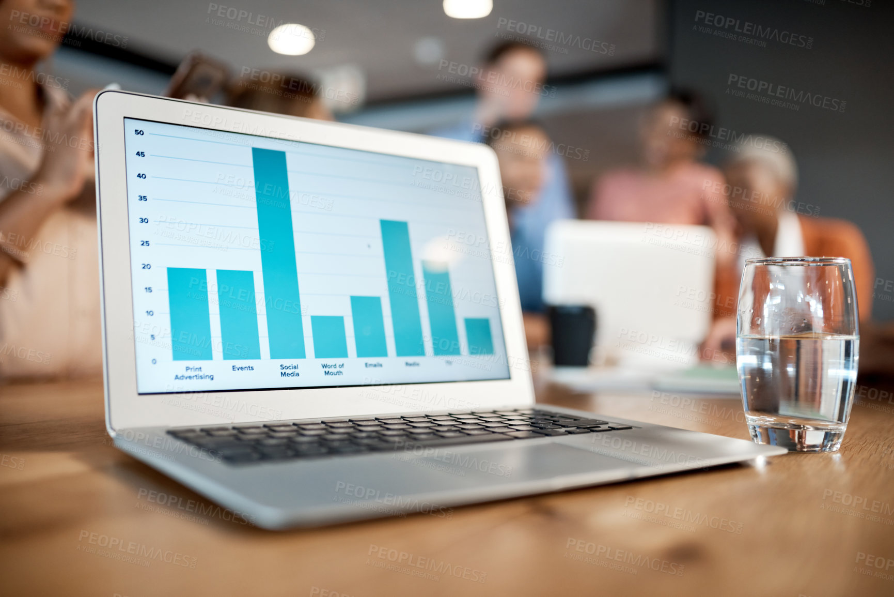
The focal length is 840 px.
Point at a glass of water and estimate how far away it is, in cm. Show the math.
Location: (798, 350)
Endpoints: (797, 259), (798, 450)
Size in pixels = sqrt((798 - 797)^2 + (450 - 259)^2) = 191 px
Actual size ≈ 11.6 cm
Depth = focal length * actual size / size in pixels = 840 * 11.6 / 191 = 51.0 cm
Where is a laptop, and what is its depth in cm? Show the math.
Location: (330, 321)
Endpoints: (99, 198), (764, 456)
Size in pixels = sqrt((764 - 99)^2 + (456 - 198)^2) = 713 px
Actual size ≈ 45.4 cm
Depth = focal length * actual size / size in pixels = 840 * 45.4 / 713 = 53.5 cm
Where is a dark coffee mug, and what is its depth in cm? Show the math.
Location: (572, 334)
Endpoints: (571, 366), (573, 305)
Size in pixels = sqrt((573 - 571)^2 + (366 - 305)^2) = 61 px
Actual size ≈ 8.2 cm
Depth = focal length * actual size / size in pixels = 840 * 8.2 / 61 = 112.9 cm
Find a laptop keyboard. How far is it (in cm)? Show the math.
Location: (382, 433)
Endpoints: (175, 437), (629, 426)
Size in pixels = sqrt((629 - 175)^2 + (437 - 426)^2) = 454 px
Actual size ≈ 25.0 cm
Depth = focal length * actual size / size in pixels = 840 * 25.0 / 454 = 46.3 cm
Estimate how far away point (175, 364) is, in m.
0.499
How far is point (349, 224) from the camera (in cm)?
58.8
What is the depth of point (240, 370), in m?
0.519
